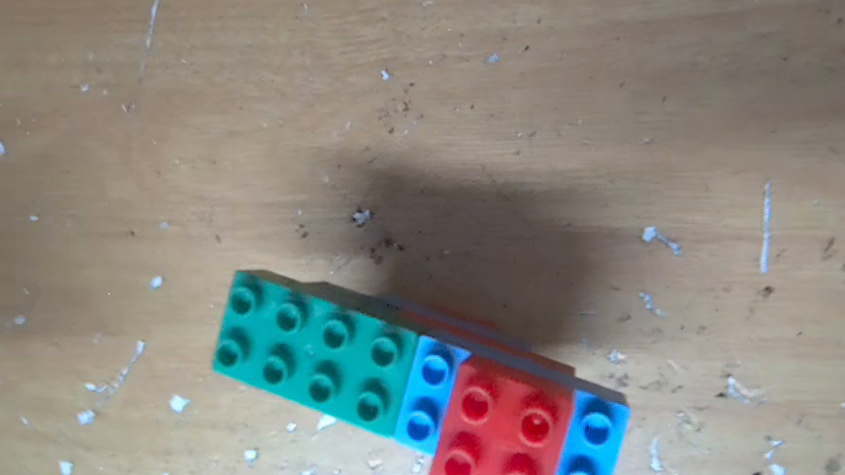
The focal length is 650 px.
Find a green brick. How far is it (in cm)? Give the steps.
Position in the image: (311, 349)
Endpoints: (225, 314), (407, 378)
Apparent size = √((407 − 225)² + (378 − 314)²) = 193 px
Physical size ≈ 6.0 cm
Distance from the camera = focal length × physical size / apparent size = 650 × 6.0 / 193 = 20.2 cm
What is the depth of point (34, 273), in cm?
31.3
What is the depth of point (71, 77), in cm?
31.1
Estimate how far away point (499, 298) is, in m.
0.26
